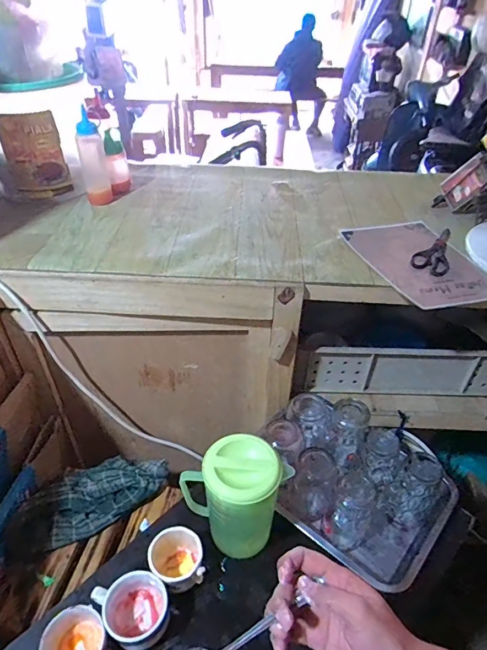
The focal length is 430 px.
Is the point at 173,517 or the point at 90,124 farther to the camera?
the point at 90,124

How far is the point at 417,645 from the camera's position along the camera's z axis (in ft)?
1.097

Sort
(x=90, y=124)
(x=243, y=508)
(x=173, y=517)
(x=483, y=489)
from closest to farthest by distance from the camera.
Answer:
(x=243, y=508), (x=173, y=517), (x=90, y=124), (x=483, y=489)

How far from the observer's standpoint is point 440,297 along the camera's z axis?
75.2 centimetres

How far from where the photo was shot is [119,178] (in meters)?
1.045

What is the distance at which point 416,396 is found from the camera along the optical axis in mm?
1015

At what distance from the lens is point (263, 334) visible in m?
0.870

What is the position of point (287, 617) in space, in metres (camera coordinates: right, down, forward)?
(0.035, 0.230, 0.328)

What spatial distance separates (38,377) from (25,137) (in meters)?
0.493

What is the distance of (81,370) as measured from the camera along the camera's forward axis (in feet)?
3.086

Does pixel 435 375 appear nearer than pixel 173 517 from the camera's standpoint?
No

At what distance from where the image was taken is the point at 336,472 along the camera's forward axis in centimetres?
69.9

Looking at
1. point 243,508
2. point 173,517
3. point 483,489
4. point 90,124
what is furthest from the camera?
point 483,489

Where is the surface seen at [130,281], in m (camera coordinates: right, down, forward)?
(-0.205, -0.076, 0.791)

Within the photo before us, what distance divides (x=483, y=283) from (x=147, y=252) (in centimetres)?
63.7

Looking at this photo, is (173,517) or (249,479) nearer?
(249,479)

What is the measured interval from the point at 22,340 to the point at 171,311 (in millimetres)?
317

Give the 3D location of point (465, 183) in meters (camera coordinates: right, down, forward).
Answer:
(0.487, -0.309, 0.969)

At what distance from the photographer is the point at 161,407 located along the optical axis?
102.4cm

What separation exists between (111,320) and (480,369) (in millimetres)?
827

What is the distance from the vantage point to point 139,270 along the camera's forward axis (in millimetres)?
790

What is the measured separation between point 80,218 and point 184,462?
2.091 ft

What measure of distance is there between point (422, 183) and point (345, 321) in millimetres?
450
